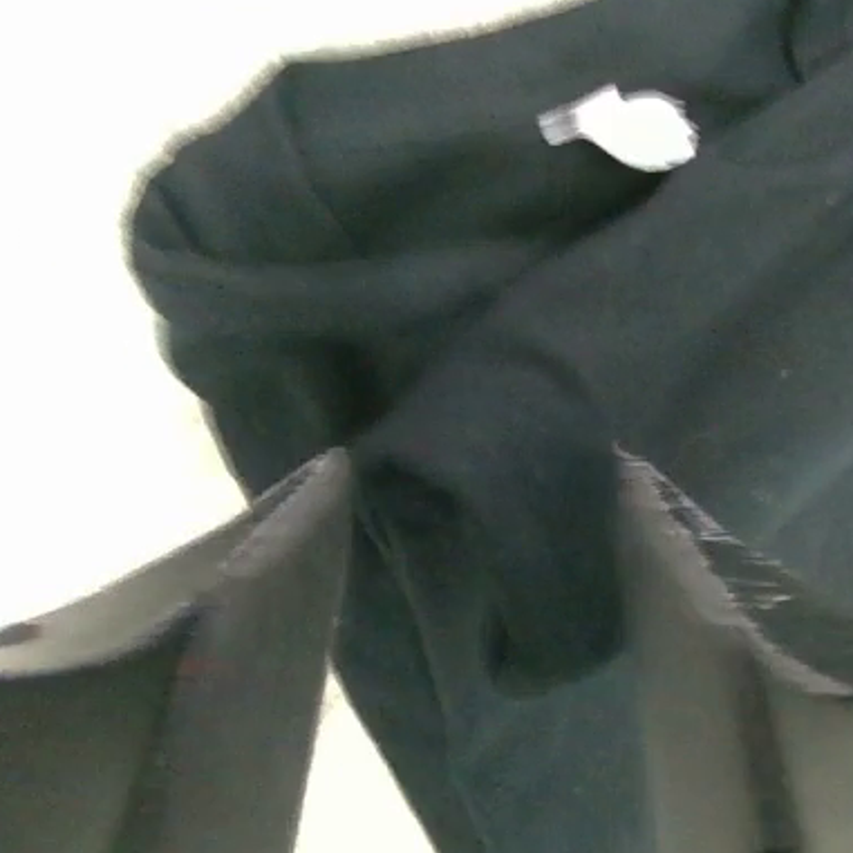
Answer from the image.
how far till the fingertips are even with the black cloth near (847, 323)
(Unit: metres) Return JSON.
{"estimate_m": 0.040}
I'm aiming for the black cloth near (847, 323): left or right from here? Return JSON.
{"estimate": "right"}
